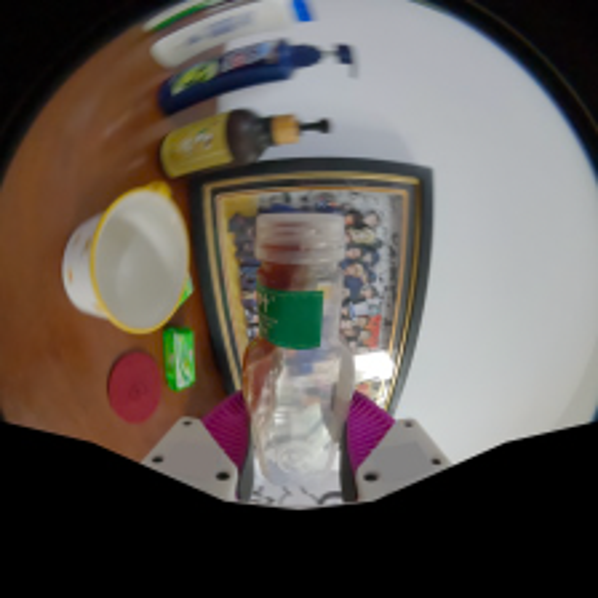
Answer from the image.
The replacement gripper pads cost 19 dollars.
From the camera's viewpoint, is the ornate framed tray at column 401, row 228 closer in than pixel column 257, row 489? Write 1 for yes and 0 for no.
=> 1
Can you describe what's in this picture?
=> A gripper with purple pads holds a clear bottle in front of a framed group photo, next to a brown surface with pump bottles, a container and a few small items.
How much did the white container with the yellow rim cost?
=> The photo doesn't show what the white container cost, so I can't tell.
Checking: how far is pixel column 252, row 108 from my camera right now?
=> About 0.287 m
How far does pixel column 262, row 100 lie from the point of view of this shot?
=> About 0.279 m
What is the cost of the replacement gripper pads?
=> The replacement gripper pads cost 19 dollars.
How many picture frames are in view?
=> There is one picture frame.
Is pixel column 404, row 332 further away from the camera than pixel column 300, row 124? Write 1 for yes and 0 for no.
=> 1
